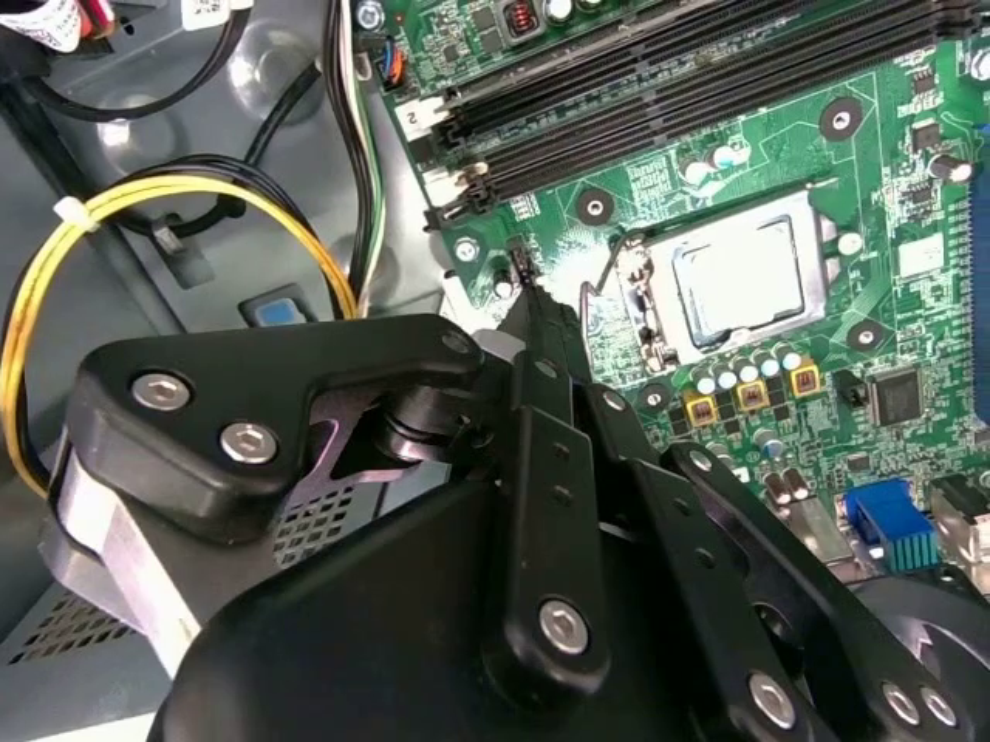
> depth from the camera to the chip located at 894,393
9 in
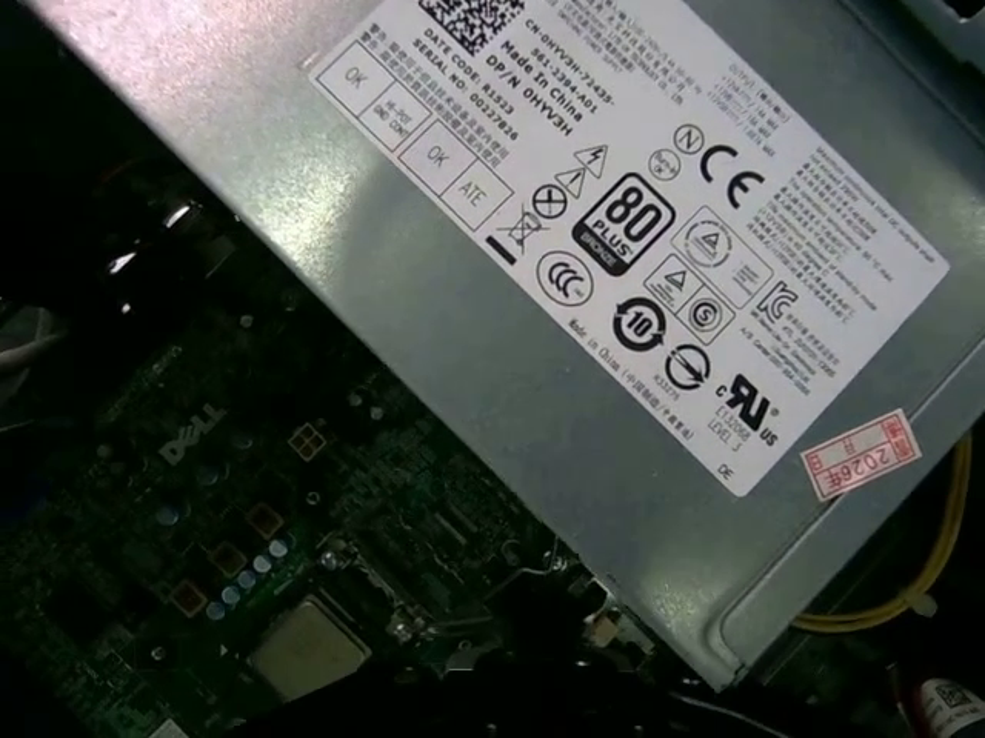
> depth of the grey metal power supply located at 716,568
3 in
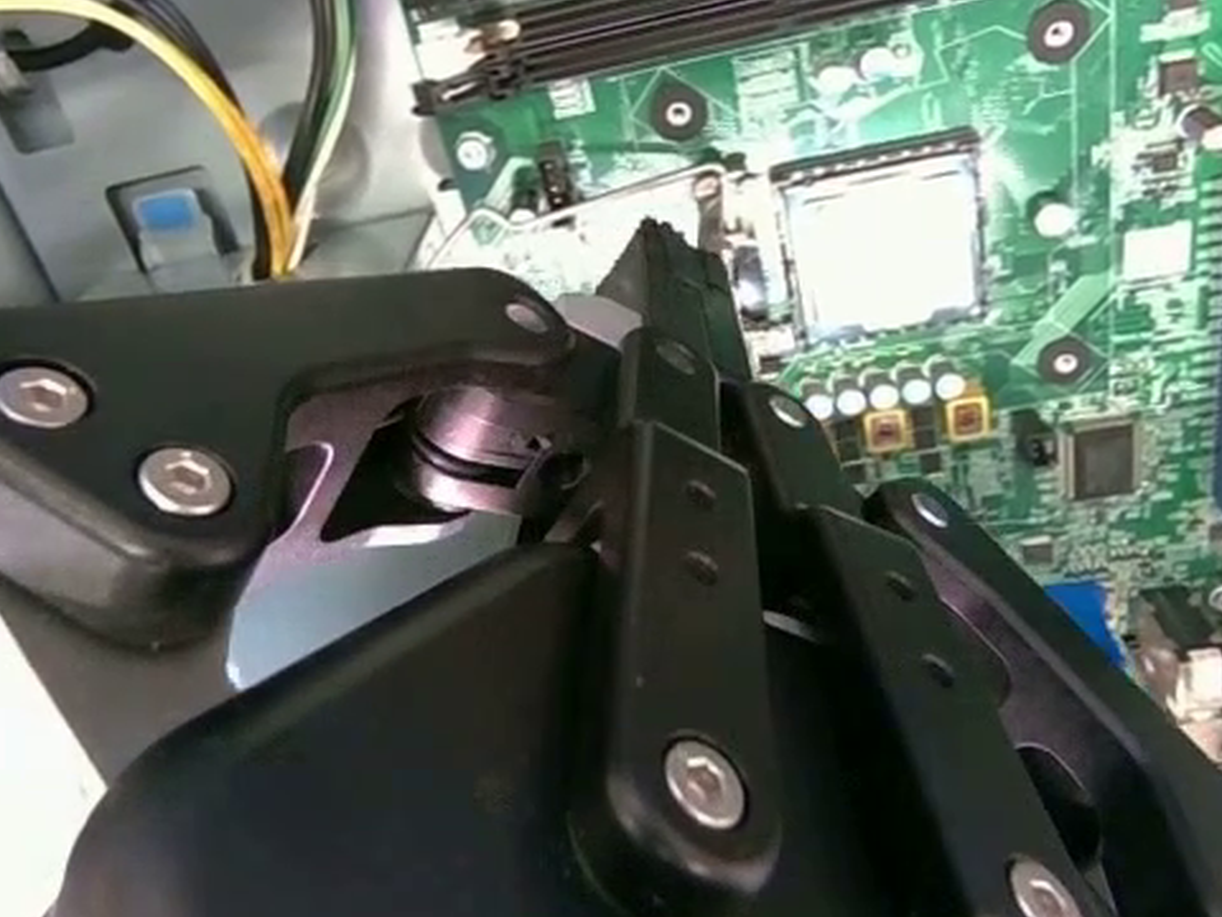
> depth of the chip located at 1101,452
9 in
